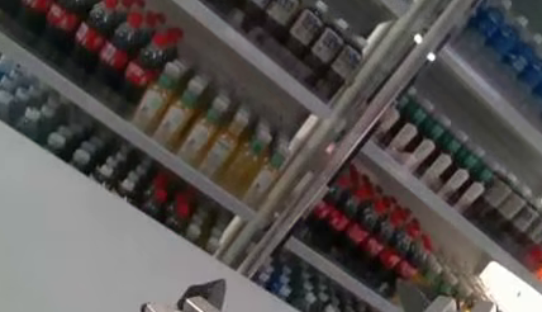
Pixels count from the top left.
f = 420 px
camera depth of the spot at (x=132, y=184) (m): 1.181
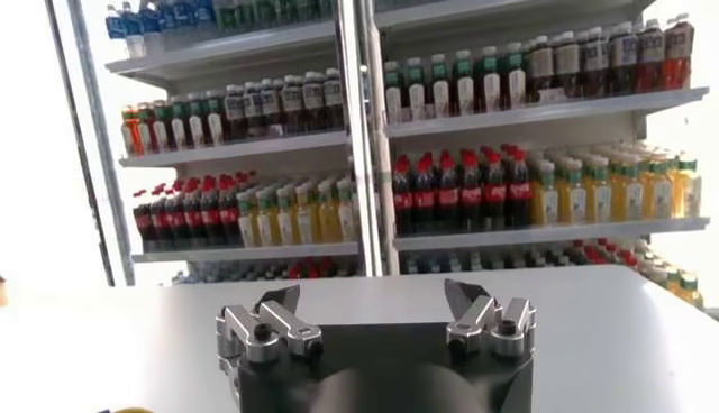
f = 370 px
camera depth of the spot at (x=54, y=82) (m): 2.096
